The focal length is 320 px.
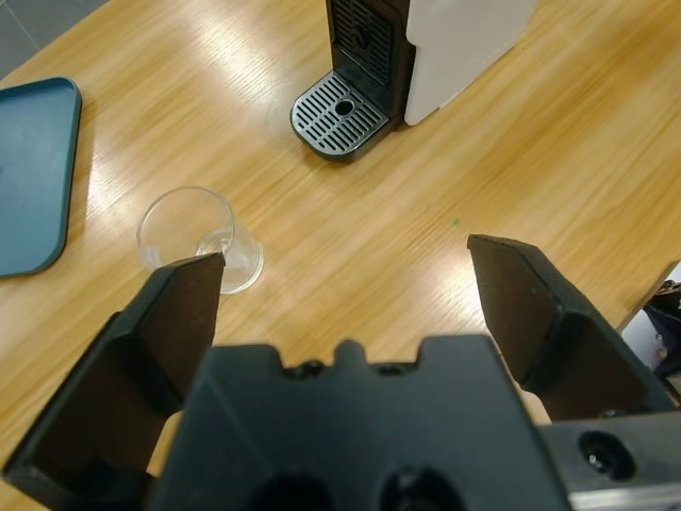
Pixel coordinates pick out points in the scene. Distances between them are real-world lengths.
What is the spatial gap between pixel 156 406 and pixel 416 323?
238 mm

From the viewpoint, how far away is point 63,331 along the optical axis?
0.302 metres

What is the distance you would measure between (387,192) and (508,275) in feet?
0.795

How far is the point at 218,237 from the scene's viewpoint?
1.000ft

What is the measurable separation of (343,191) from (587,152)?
10.03 inches

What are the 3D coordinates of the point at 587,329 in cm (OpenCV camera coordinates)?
(5.4, 1.2, 7.1)

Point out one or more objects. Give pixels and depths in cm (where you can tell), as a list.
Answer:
- glass [199,240]
- grate [341,115]: 31.4 cm

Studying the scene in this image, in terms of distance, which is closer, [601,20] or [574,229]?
[574,229]

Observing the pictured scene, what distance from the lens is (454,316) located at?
291 millimetres

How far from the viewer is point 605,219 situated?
30.5 cm

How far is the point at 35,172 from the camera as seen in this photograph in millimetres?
342

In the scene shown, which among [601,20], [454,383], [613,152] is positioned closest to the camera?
[454,383]

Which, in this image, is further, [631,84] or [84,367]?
[631,84]

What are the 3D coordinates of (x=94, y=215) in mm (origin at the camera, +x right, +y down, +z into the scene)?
(-265, -63, 329)

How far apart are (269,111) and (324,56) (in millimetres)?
93

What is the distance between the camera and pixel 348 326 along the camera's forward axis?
29.3 cm

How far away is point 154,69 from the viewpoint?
1.211ft

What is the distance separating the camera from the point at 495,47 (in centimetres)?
32.0
